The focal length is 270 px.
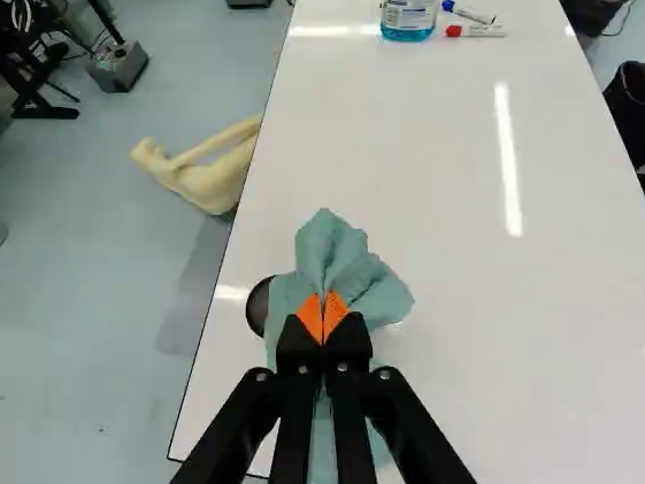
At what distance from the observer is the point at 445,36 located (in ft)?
1.900

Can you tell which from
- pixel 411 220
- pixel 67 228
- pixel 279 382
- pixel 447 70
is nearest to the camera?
pixel 279 382

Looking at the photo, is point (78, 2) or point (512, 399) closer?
point (512, 399)

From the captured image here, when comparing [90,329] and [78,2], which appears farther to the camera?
[78,2]

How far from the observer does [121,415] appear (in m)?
1.003

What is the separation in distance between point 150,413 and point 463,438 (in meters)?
1.180

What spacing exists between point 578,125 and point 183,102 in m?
1.995

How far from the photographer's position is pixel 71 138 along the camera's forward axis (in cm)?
177.7

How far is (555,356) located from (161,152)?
176.2 centimetres

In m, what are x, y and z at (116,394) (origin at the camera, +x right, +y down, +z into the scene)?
(-0.816, 0.607, 1.038)

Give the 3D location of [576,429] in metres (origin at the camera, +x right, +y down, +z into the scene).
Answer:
(0.260, 0.191, 0.261)

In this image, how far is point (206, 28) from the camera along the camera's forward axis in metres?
2.163

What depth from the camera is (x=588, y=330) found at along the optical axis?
0.306m

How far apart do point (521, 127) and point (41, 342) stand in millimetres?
1840

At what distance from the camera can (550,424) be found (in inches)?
10.44

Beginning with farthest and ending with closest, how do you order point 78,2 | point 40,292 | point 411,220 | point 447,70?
1. point 78,2
2. point 40,292
3. point 447,70
4. point 411,220

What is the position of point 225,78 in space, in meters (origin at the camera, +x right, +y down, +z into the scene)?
(-0.630, -1.061, 1.843)

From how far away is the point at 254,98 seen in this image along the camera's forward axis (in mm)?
1717

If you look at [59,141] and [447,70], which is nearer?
[447,70]

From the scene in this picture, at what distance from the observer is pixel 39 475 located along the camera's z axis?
36.47 inches

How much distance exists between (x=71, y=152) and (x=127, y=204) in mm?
680

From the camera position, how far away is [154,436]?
0.963 meters

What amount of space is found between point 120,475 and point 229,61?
2300 millimetres
